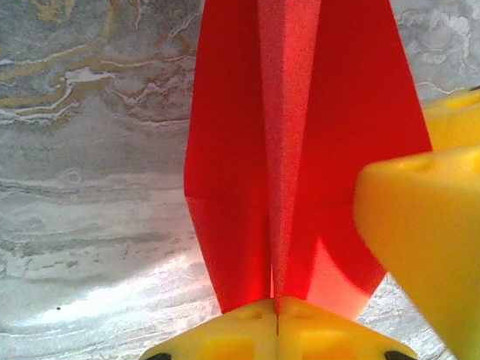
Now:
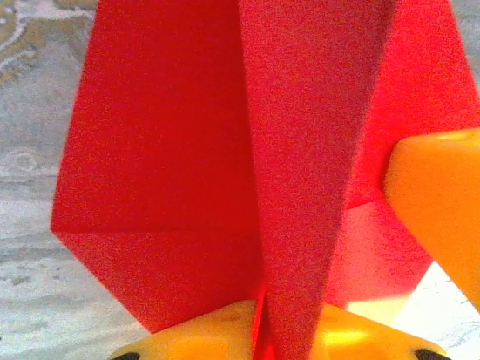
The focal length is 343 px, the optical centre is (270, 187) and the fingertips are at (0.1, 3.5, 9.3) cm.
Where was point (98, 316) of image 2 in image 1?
[127, 292]
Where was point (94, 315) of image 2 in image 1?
[125, 291]
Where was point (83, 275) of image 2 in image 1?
[116, 258]
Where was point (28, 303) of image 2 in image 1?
[78, 281]
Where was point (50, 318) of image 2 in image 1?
[94, 292]
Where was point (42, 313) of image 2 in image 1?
[88, 288]
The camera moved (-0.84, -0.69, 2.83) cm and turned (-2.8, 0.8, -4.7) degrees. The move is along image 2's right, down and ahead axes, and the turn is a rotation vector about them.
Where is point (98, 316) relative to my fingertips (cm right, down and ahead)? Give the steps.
Same point in image 1: (127, 292)
Lens distortion: small
Without the rotation = (127, 292) rotated by (2.8, -0.8, 4.7) degrees = (116, 262)
Shift in y = 262 - 316 = -54 px
Pixels from centre = 262 - 187 = 75 px
Depth = (focal length · move down - pixels from centre · move ahead) / shift = (343 · (-0.69) - 75 · 2.83) / (-54) = (-236.67 - 212.25) / (-54) = -448.92 / (-54) = 8.3 cm
Right of the camera = (x - centre x) · depth / focal length = (98 - 270) · 8.3 / 343 = -4.2 cm
Down from the camera = (y - centre y) · depth / focal length = (316 - 187) · 8.3 / 343 = 3.1 cm
Offset = (right, down, depth) - fingertips = (-4.2, 3.1, 8.3) - (0.1, 3.5, 9.3) = (-4.3, -0.4, -1.0) cm
If I closed now, would that point be between the fingertips? maybe
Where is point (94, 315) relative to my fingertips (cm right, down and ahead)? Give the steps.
Same point in image 1: (125, 291)
Lens distortion: small
Without the rotation = (125, 291) rotated by (2.8, -0.8, 4.7) degrees = (114, 261)
Shift in y = 261 - 315 = -54 px
Pixels from centre = 261 - 187 = 74 px
Depth = (focal length · move down - pixels from centre · move ahead) / shift = (343 · (-0.69) - 74 · 2.83) / (-54) = (-236.67 - 209.42) / (-54) = -446.09 / (-54) = 8.3 cm
Right of the camera = (x - centre x) · depth / focal length = (94 - 270) · 8.3 / 343 = -4.3 cm
Down from the camera = (y - centre y) · depth / focal length = (315 - 187) · 8.3 / 343 = 3.1 cm
Offset = (right, down, depth) - fingertips = (-4.3, 3.1, 8.3) - (0.1, 3.5, 9.3) = (-4.4, -0.4, -1.0) cm
If I closed now, would that point be between the fingertips? maybe
